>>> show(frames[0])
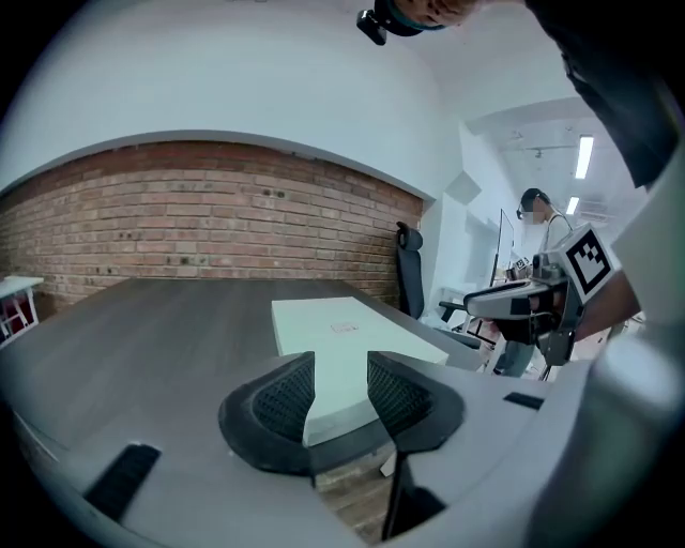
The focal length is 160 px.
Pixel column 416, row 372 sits 7.2 centimeters from the camera.
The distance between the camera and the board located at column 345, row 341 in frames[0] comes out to 25.0 centimeters.
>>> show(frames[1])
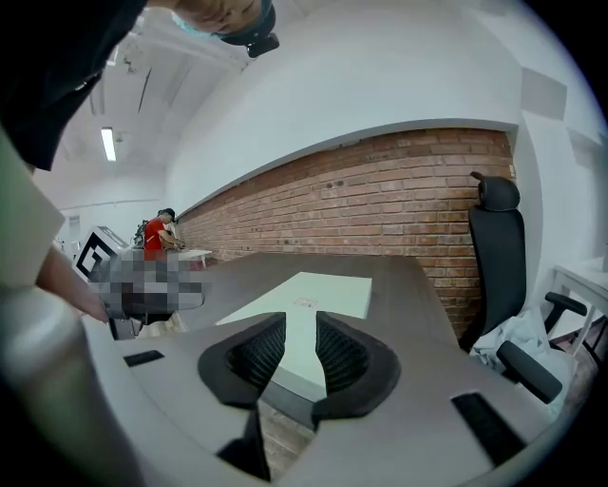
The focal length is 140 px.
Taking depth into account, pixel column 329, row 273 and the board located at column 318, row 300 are 33.6 centimeters apart.
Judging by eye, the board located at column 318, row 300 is 29.8 centimeters from the camera.
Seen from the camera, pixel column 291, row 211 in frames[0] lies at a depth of 78.7 centimeters.
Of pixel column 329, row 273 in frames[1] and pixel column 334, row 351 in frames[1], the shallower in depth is pixel column 334, row 351 in frames[1].
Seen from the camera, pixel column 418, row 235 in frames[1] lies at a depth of 63.1 centimeters.
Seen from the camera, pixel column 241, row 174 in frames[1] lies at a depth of 109.7 centimeters.
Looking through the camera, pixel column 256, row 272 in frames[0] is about 76.4 centimeters away.
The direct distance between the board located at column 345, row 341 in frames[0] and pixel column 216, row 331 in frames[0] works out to 31.0 centimeters.
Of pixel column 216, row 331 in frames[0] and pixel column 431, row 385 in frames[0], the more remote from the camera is pixel column 216, row 331 in frames[0].
